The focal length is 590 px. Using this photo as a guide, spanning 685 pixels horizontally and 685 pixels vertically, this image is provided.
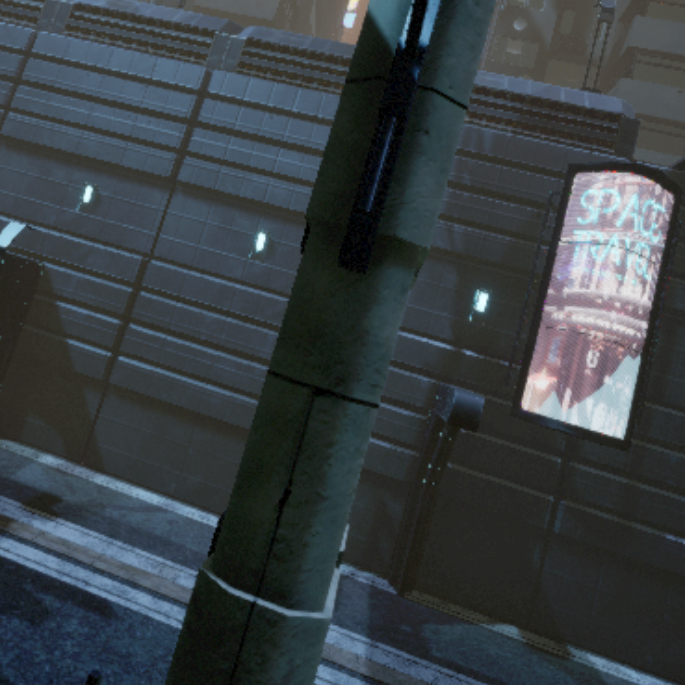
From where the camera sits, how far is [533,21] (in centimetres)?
2695

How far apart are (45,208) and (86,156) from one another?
200cm

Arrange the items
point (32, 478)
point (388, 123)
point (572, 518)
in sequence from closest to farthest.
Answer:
point (388, 123) → point (32, 478) → point (572, 518)

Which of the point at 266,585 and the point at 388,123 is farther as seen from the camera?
the point at 266,585

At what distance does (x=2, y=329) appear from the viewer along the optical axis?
1589cm

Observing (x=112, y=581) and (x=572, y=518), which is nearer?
(x=112, y=581)

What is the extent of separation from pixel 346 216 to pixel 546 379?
13.4 m

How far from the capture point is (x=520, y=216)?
15775mm

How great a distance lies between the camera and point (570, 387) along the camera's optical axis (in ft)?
51.3

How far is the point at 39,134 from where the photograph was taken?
1661 cm

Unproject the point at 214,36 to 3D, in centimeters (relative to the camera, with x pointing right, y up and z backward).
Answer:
(-397, 949, -1683)

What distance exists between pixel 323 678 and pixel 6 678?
4.78 metres

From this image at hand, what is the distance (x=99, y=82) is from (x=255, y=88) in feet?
16.1

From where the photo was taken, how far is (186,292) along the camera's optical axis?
16232 millimetres

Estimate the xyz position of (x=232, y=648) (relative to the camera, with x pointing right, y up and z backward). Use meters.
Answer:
(-0.58, -1.53, -3.30)

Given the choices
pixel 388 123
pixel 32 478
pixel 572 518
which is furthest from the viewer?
pixel 572 518

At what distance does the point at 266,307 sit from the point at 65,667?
9.47m

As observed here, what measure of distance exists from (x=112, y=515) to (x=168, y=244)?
23.6ft

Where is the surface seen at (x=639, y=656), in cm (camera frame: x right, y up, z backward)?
(671, -697, -1563)

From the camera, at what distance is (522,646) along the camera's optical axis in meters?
14.6

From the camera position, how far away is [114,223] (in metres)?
16.6

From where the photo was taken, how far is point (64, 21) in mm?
17120
